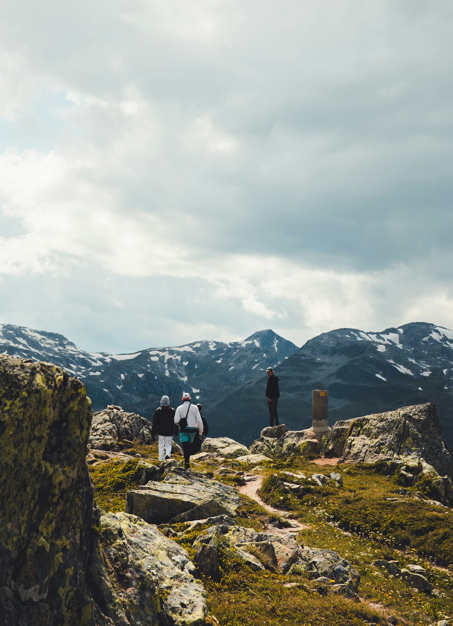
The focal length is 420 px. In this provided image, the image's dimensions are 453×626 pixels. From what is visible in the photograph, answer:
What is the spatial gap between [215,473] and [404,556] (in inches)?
572

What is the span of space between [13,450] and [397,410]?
37.0m

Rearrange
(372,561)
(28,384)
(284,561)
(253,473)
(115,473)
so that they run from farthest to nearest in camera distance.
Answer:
(253,473), (115,473), (372,561), (284,561), (28,384)

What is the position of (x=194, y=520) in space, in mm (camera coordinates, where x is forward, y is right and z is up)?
(16000, -1218, -7964)

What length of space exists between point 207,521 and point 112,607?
7570mm

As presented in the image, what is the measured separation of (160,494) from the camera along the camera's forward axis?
54.4 feet

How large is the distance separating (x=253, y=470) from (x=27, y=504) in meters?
25.9

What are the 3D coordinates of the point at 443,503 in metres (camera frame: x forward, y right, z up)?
(25.03, 13.04, -11.47)

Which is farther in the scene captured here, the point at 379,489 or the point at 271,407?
the point at 271,407

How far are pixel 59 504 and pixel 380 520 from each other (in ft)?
56.4

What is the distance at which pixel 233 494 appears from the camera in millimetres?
22141

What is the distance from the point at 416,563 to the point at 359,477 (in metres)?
13.4

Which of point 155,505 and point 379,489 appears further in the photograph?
point 379,489

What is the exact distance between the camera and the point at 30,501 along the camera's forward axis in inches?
299

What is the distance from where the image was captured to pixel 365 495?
77.8 feet

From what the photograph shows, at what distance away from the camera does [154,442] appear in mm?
48781

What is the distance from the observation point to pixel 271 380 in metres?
37.8

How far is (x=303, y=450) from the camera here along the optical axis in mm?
40969

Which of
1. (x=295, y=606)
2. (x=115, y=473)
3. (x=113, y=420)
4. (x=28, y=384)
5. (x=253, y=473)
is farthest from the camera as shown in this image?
(x=113, y=420)

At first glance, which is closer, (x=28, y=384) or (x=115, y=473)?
(x=28, y=384)

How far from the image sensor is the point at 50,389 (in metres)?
8.19

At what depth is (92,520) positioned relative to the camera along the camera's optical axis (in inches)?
349

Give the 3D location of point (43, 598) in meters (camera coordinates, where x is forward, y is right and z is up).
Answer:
(7.34, -3.22, -5.04)
